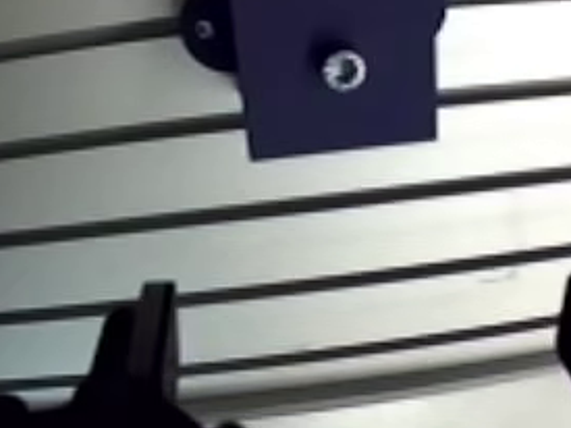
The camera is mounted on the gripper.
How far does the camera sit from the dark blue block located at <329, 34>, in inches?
It's about 11.2 inches away.

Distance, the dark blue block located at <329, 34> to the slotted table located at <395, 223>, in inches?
I'd say 6.0 inches.

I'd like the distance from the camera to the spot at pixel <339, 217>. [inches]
16.1 inches.

